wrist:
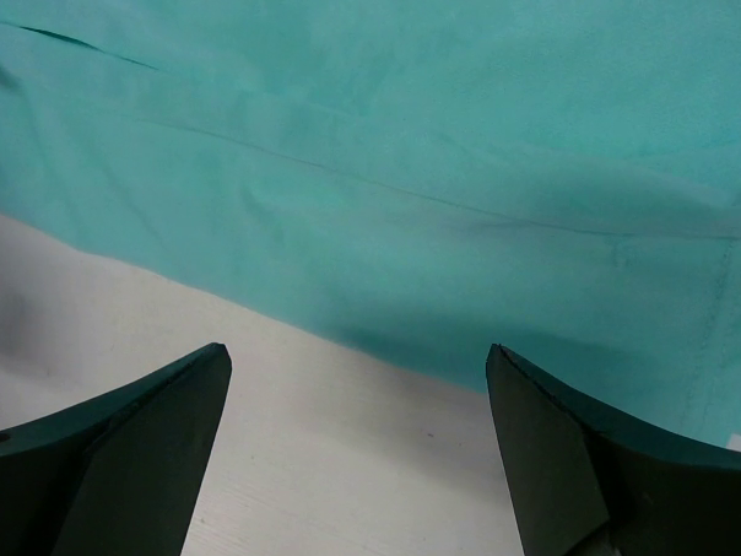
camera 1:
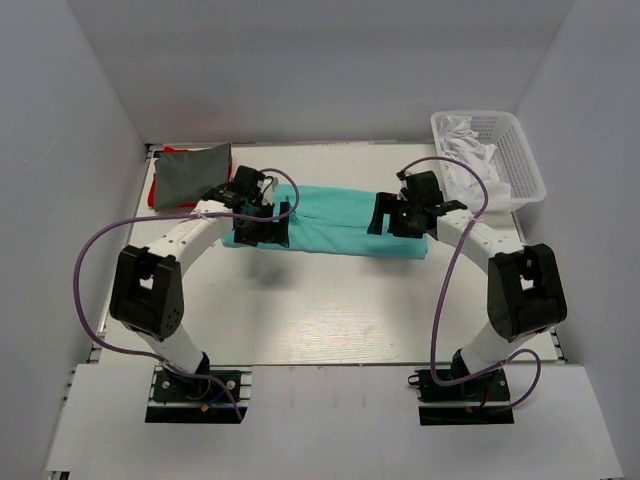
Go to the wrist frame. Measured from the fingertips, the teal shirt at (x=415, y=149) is 0.093 m away.
